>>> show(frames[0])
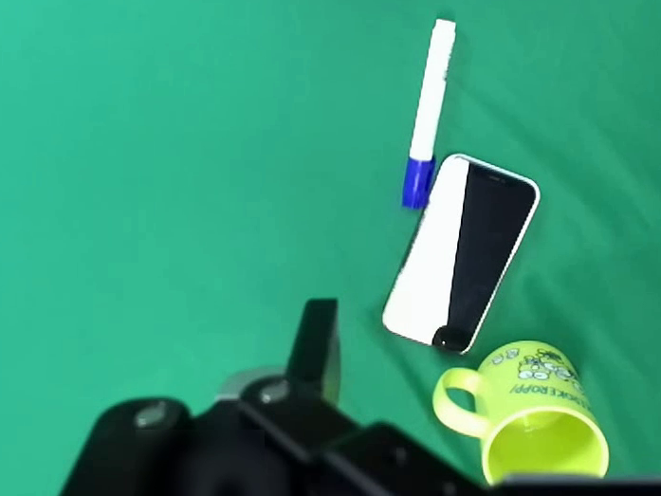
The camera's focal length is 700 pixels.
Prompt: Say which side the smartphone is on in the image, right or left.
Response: Right

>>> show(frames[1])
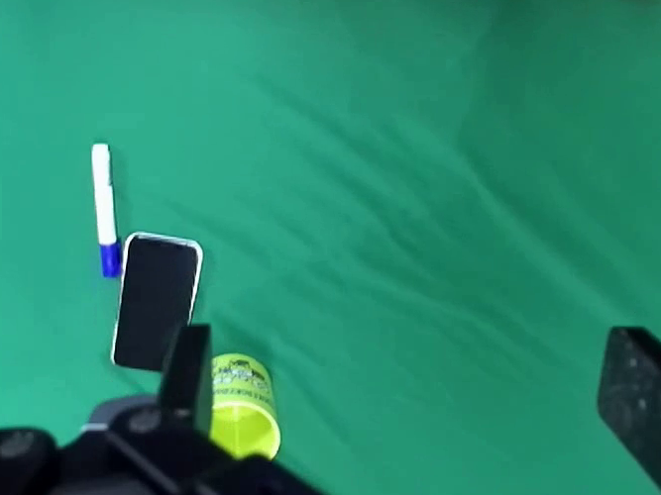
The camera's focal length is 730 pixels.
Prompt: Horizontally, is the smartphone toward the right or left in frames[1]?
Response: Left

